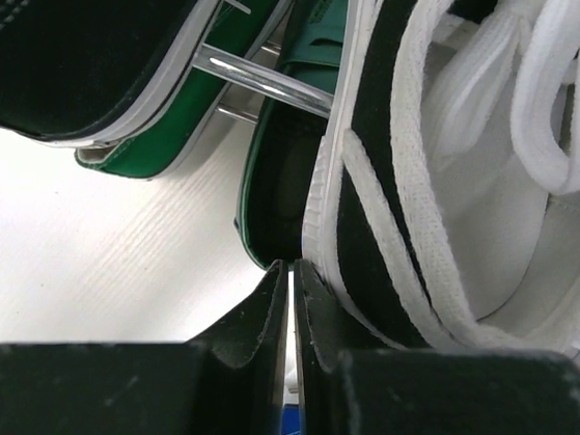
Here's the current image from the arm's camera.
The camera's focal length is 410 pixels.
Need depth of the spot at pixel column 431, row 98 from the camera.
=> 0.109 m
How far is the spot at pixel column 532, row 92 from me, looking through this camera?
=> 0.099 m
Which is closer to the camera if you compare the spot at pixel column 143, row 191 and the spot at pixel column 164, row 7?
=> the spot at pixel column 164, row 7
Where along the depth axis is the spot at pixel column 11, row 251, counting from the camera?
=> 0.352 m
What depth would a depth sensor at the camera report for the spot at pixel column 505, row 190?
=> 0.131 m
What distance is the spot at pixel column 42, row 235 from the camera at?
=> 0.351 m
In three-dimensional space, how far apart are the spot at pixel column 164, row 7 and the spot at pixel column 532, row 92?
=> 0.108 m
